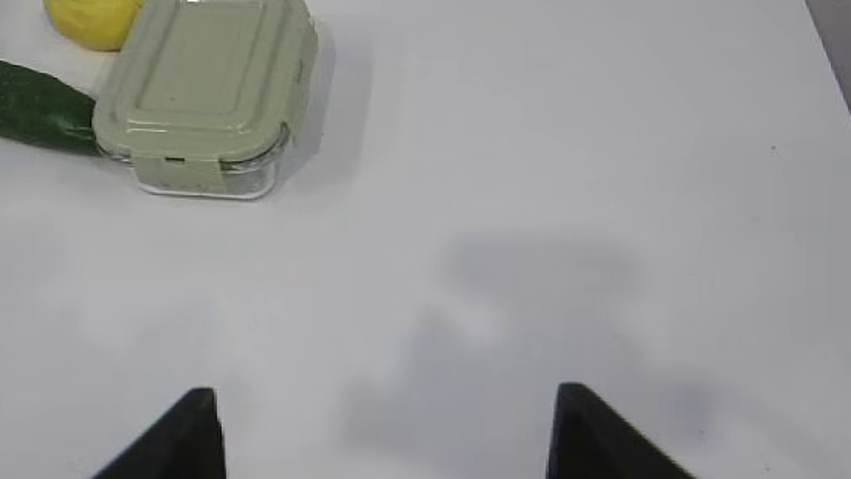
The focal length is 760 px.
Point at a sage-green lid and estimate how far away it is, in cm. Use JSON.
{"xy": [208, 81], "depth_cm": 41.1}
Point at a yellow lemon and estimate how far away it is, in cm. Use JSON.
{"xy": [92, 5], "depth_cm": 48.6}
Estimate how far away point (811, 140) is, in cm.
46.0
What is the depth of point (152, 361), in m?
0.383
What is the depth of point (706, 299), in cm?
39.8
